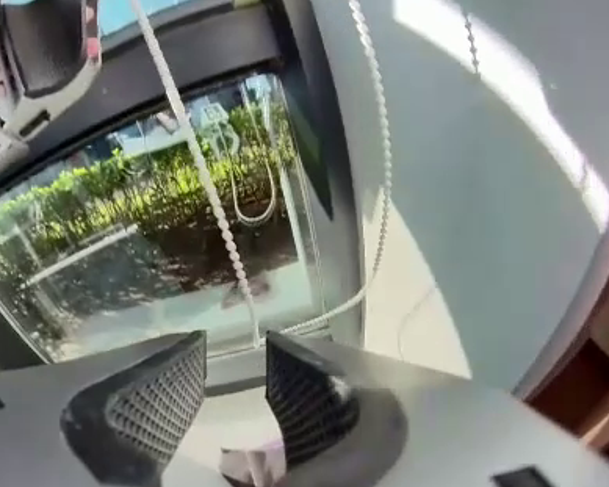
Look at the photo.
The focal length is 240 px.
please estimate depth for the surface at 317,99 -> 23.6 centimeters.
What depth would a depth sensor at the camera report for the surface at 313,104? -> 23.7 centimeters.
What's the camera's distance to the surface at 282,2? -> 17.6 centimeters.
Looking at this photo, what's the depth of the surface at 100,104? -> 18.7 centimeters.
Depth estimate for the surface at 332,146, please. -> 26.6 centimeters.
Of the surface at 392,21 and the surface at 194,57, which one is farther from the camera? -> The surface at 194,57.
